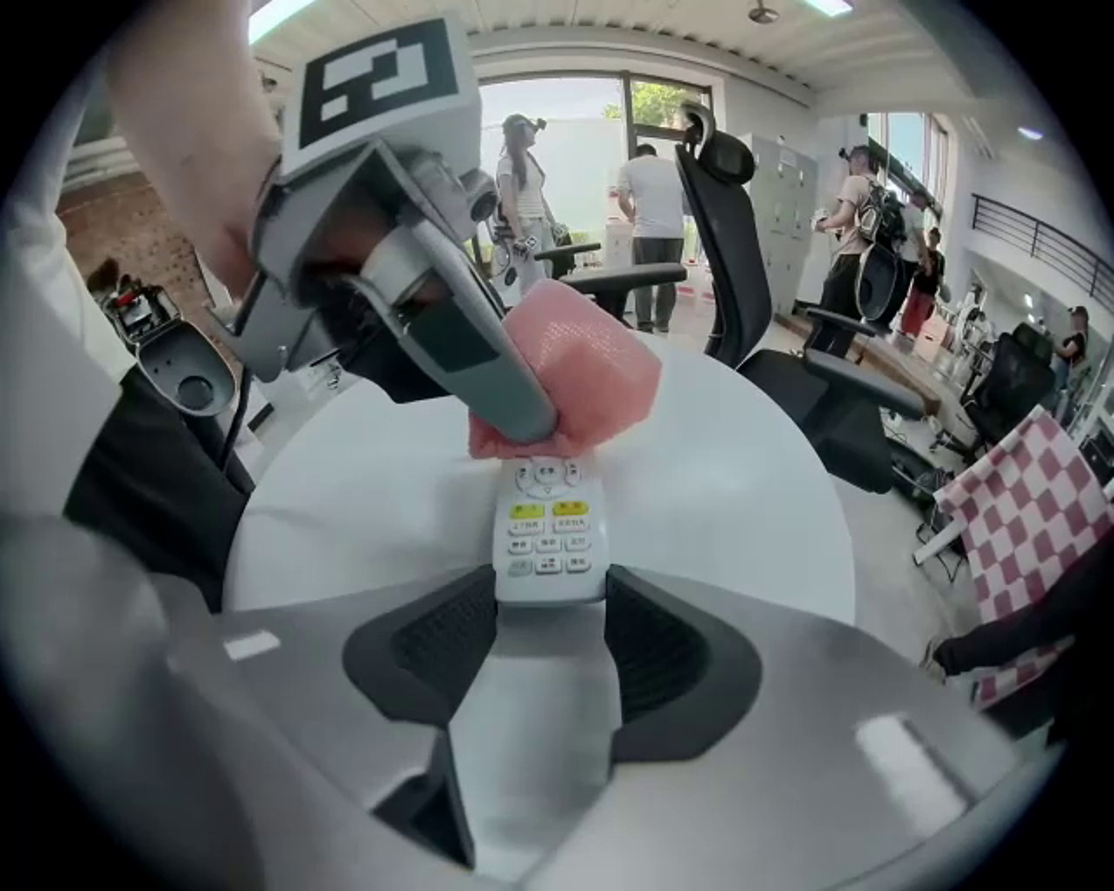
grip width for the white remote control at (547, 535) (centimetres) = 4.6
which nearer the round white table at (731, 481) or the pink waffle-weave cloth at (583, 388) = pink waffle-weave cloth
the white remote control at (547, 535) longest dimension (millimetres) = 66
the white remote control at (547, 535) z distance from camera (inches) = 4.1
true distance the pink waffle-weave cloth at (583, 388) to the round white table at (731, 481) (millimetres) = 126
